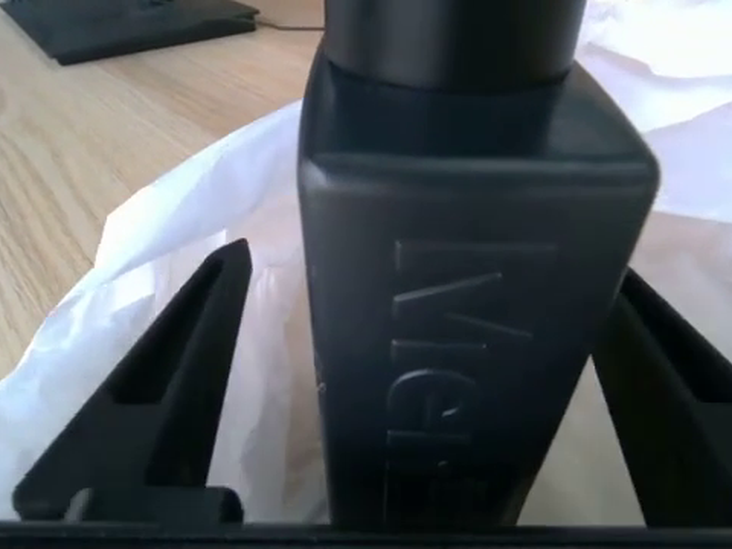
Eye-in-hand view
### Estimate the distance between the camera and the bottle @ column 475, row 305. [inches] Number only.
2

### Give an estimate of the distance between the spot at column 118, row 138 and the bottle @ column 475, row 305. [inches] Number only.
11

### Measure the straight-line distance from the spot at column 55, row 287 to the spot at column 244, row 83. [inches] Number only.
8

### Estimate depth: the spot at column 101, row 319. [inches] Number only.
6

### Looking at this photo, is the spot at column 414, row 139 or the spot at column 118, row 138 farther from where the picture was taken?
spot at column 118, row 138

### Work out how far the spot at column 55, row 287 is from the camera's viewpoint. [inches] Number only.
7

